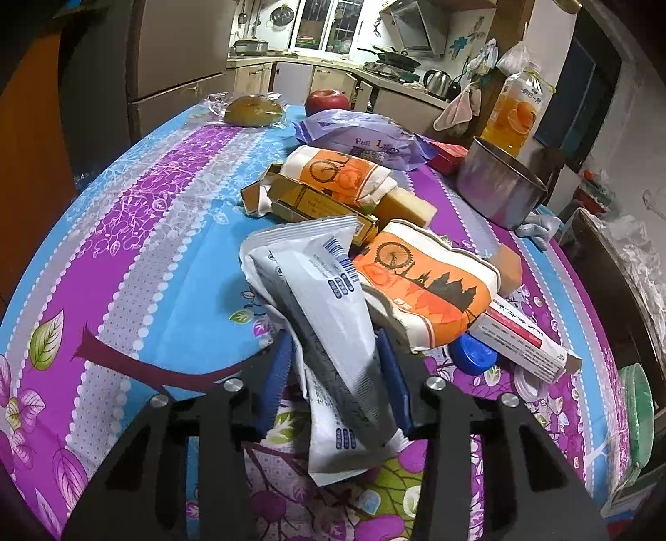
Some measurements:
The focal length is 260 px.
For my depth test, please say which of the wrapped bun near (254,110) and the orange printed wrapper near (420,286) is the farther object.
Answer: The wrapped bun.
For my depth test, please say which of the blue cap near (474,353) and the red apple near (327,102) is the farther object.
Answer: The red apple.
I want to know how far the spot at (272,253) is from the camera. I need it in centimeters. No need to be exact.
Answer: Approx. 12 cm.
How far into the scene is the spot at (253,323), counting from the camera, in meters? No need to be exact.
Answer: Approx. 0.14 m.
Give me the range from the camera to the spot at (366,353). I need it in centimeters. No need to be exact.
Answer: Approx. 11 cm.
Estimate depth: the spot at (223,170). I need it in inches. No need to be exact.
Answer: Approx. 9 in.
